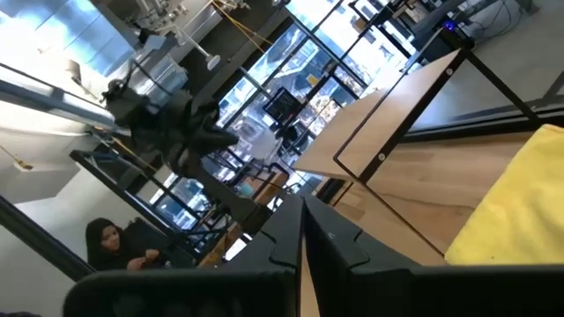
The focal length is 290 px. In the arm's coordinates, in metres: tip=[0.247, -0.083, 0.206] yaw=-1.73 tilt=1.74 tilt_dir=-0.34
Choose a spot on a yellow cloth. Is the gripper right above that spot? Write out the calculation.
Yellow cloth: pixel (512, 232)
Spot straight below the gripper: below the image
Error right in the image ~ 0.092 m
Error up in the image ~ 0.158 m
Image right, in the arm's axes = (cos(yaw), sin(yaw)) = (cos(-1.73), sin(-1.73)) = (-0.159, -0.987)
Image up, in the arm's axes = (-sin(yaw), cos(yaw)) = (0.987, -0.159)
Move = error right * image right + error up * image up = 0.092 * (-0.159, -0.987) + 0.158 * (0.987, -0.159) = (0.141, -0.116) m
New position = tip + move = (0.247, -0.083) + (0.141, -0.116) = (0.388, -0.199) m
Length of the move = sqrt(0.141**2 + (-0.116)**2) = 0.183 m
Lined up (within 0.02 m)? 0.183 >= 0.02, so no
